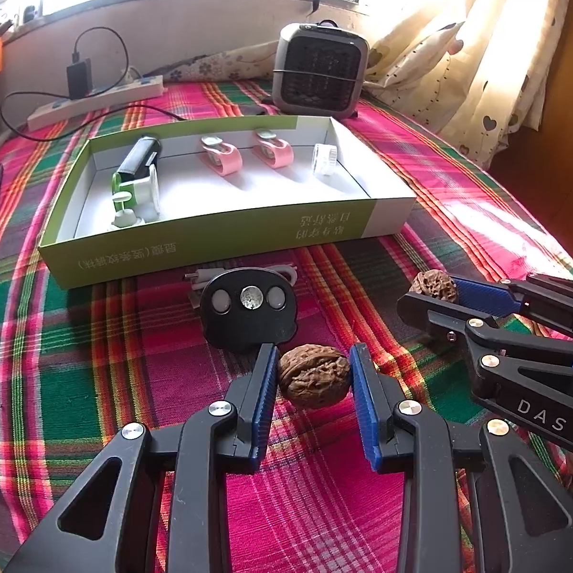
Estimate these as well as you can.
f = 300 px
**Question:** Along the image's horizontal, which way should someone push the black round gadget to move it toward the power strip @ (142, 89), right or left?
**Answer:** Left.

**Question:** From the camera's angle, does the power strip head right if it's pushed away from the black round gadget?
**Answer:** No.

